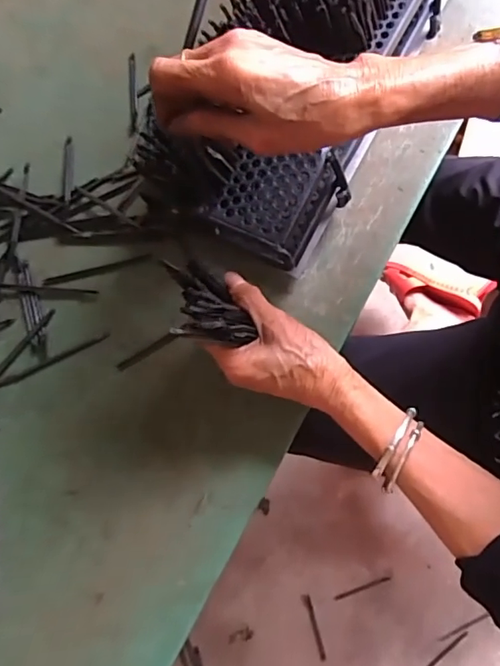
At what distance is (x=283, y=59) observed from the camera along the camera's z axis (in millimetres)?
282

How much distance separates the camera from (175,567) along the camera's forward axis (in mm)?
444

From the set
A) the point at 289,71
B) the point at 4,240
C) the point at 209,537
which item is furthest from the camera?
the point at 4,240

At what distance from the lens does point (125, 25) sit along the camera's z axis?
1.944 ft

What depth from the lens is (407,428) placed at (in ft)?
1.217

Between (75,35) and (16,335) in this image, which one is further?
(75,35)

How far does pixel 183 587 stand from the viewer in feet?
1.436

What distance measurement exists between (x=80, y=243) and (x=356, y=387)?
0.312 meters

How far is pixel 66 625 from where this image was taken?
457 mm

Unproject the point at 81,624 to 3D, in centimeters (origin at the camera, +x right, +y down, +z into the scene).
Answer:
(-11.7, 21.7, 45.4)

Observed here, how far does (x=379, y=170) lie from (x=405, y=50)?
0.399 feet

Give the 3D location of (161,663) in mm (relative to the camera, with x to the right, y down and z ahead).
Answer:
(-55, 239, 429)

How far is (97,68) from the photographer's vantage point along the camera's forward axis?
59.5 cm

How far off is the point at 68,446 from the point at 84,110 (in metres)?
0.351

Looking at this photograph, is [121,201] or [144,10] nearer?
[121,201]

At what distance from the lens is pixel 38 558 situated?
1.551ft

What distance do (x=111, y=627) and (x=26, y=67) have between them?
57.3 centimetres

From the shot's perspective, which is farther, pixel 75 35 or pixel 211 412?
pixel 75 35

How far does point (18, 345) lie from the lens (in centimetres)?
52.2

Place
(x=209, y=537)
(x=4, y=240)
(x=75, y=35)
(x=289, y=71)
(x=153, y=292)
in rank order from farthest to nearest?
(x=75, y=35)
(x=4, y=240)
(x=153, y=292)
(x=209, y=537)
(x=289, y=71)

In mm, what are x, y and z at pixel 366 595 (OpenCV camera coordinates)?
(226, 460, 941)

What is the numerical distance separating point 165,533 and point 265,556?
24.11 inches

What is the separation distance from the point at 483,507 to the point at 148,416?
28.2 centimetres
